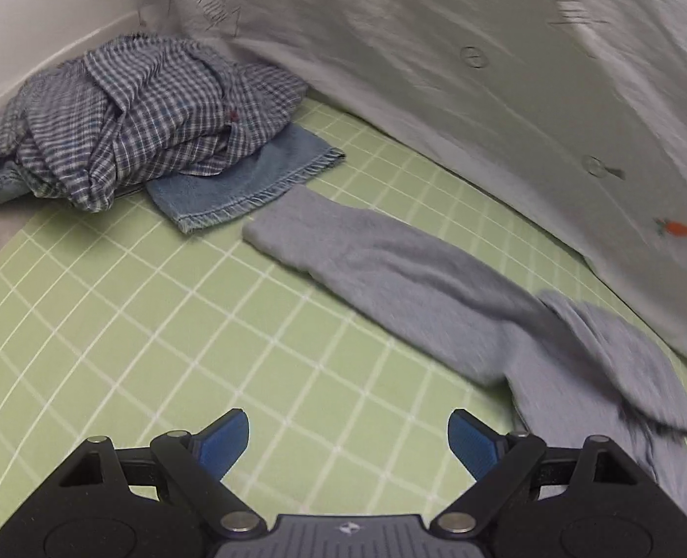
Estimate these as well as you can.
depth of point (579, 498) = 0.05 m
estimated depth of the white cloth backdrop at (496, 93) = 0.36 m
the grey hoodie at (609, 364) depth = 0.26 m
the crumpled plaid shirt at (142, 113) z-depth = 0.27 m
